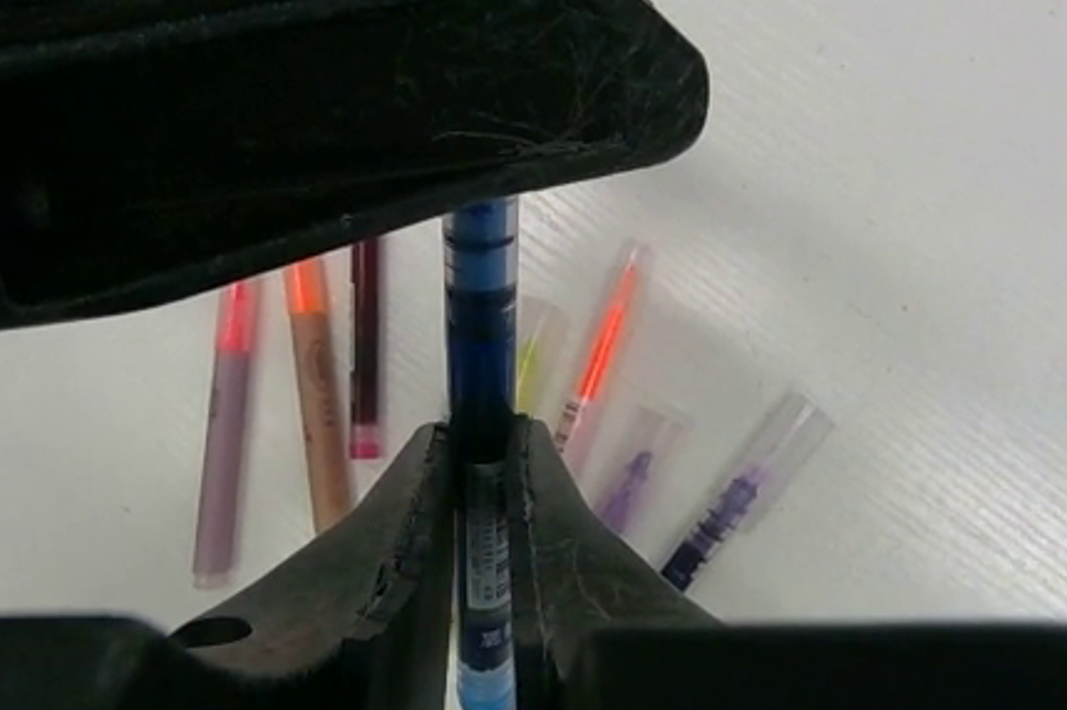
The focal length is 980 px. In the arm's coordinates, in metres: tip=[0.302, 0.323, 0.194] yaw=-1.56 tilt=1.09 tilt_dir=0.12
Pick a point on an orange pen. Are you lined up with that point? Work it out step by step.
Orange pen: pixel (581, 410)
Spot straight below the gripper: (484, 444)
Offset right in the picture: about -0.009 m (measured parallel to the ground, though from here the point appears right of the landing spot)
Offset up in the picture: about 0.022 m
Picture right, in the arm's axes = (cos(yaw), sin(yaw)) = (cos(-1.56), sin(-1.56)) = (0.011, -1.000)
Picture up, in the arm's axes = (-sin(yaw), cos(yaw)) = (1.000, 0.011)
Move = offset right * picture right + offset up * picture up = -0.009 * (0.011, -1.000) + 0.022 * (1.000, 0.011) = (0.022, 0.009) m
New position = tip + move = (0.302, 0.323) + (0.022, 0.009) = (0.324, 0.332) m
Distance to move = sqrt(0.022^2 + 0.009^2) = 0.024 m
Lined up (within 0.02 m)? 0.024 >= 0.02, so no
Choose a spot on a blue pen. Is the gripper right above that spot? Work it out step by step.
Blue pen: pixel (792, 433)
Spot straight below the gripper: (484, 444)
Offset right in the picture: about 0.055 m
Offset up in the picture: about 0.013 m
Picture right, in the arm's axes = (cos(yaw), sin(yaw)) = (cos(-1.56), sin(-1.56)) = (0.011, -1.000)
Picture up, in the arm's axes = (-sin(yaw), cos(yaw)) = (1.000, 0.011)
Move = offset right * picture right + offset up * picture up = 0.055 * (0.011, -1.000) + 0.013 * (1.000, 0.011) = (0.014, -0.055) m
New position = tip + move = (0.302, 0.323) + (0.014, -0.055) = (0.316, 0.268) m
Distance to move = sqrt(0.014^2 + (-0.055)^2) = 0.057 m
Lined up (within 0.02 m)? 0.057 >= 0.02, so no
